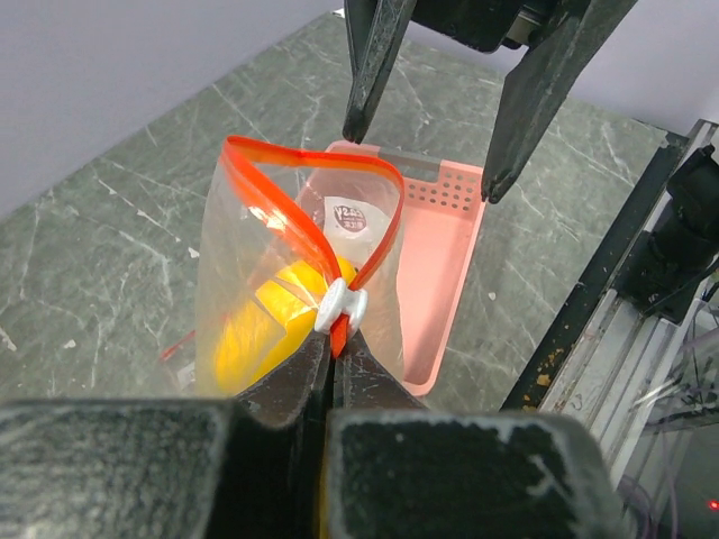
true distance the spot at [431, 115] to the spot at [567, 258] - 0.332 metres
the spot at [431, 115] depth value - 0.725 metres
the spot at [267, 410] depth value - 0.076 metres
